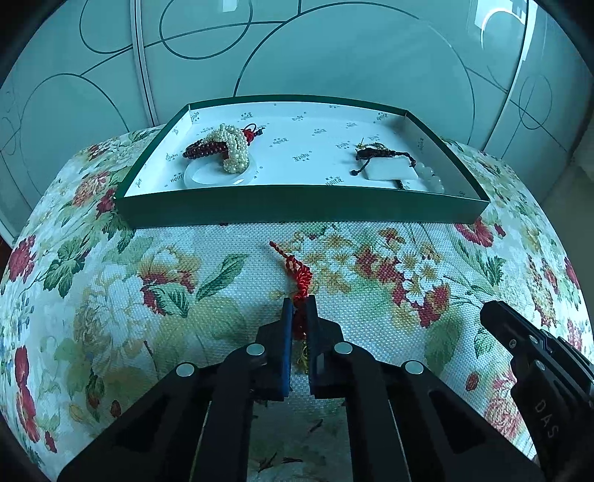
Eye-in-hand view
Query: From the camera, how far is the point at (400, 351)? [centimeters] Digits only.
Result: 11.7
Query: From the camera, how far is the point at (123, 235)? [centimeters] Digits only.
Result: 15.3
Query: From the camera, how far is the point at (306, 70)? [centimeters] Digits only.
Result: 28.0
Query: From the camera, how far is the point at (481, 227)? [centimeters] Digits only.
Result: 18.9
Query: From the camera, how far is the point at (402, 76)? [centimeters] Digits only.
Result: 27.9
